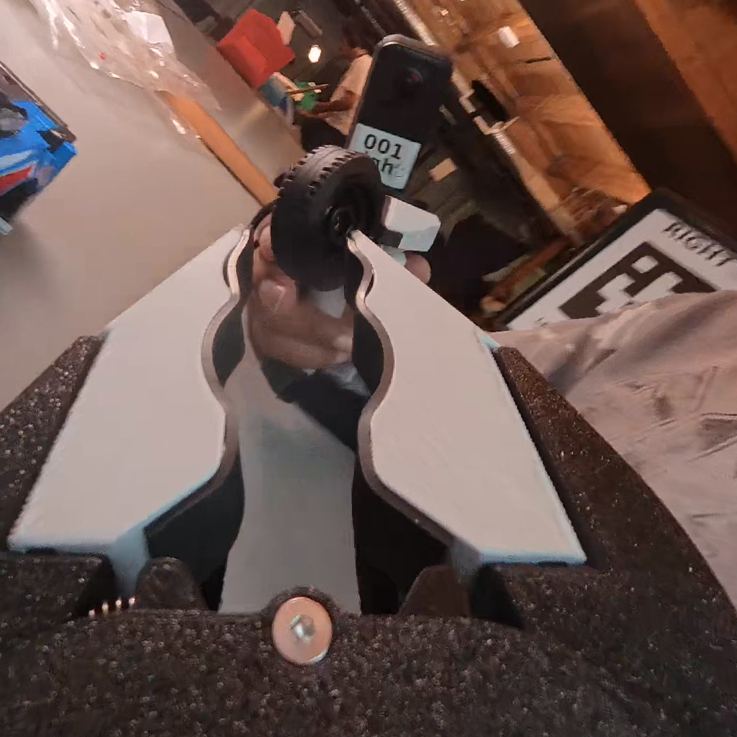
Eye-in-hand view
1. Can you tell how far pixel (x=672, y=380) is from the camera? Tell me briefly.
That's 338 mm.
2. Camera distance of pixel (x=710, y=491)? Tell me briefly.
About 272 mm.
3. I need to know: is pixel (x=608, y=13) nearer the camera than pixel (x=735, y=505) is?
no
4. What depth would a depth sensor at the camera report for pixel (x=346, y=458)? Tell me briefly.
About 402 mm.
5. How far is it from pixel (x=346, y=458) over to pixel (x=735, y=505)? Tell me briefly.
Estimated: 223 mm.
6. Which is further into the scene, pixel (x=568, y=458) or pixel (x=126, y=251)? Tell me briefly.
Pixel (x=126, y=251).
